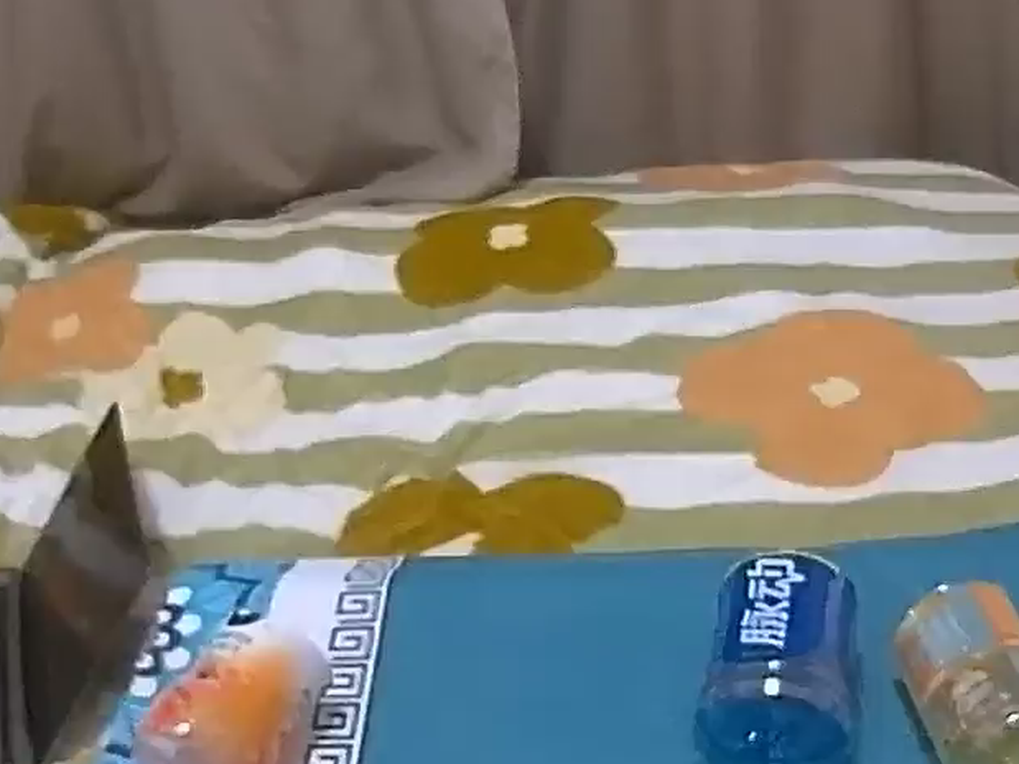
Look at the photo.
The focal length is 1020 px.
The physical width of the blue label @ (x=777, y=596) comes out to 1.8in.
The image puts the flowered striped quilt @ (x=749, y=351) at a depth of 39.4in.
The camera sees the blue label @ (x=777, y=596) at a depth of 16.1in.
